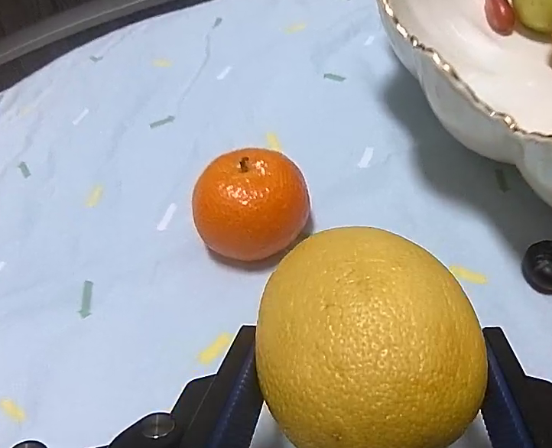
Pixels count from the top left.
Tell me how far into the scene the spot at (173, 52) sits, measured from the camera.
Around 12 in.

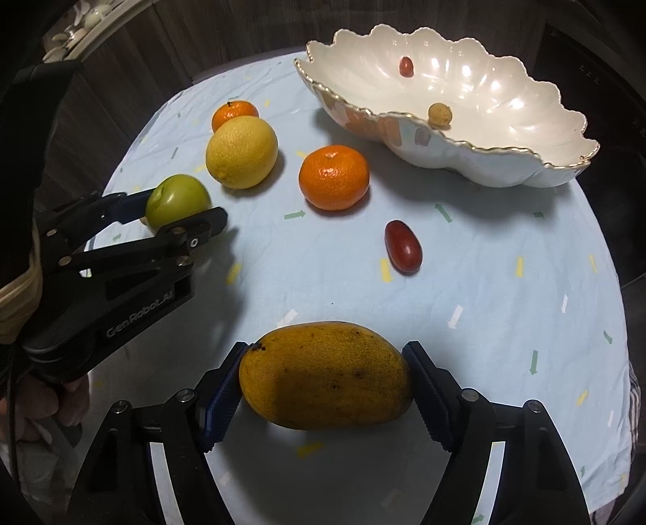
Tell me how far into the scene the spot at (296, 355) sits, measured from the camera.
Around 4 in.

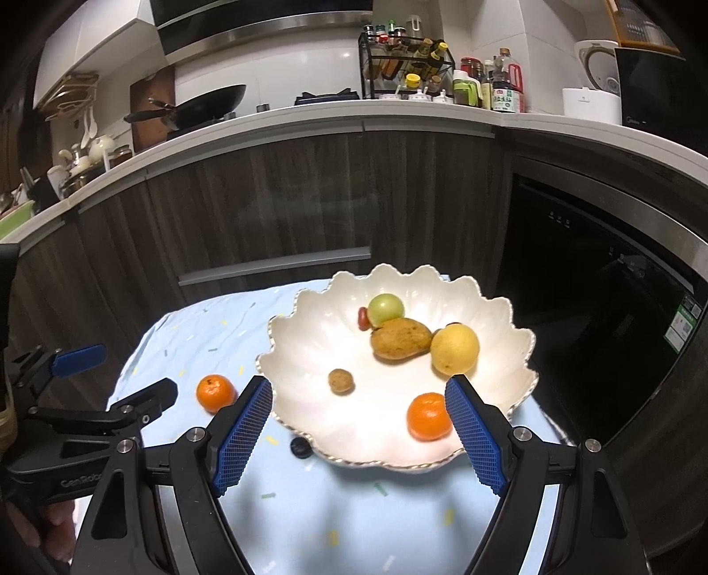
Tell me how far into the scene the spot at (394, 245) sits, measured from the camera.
Around 29 in.

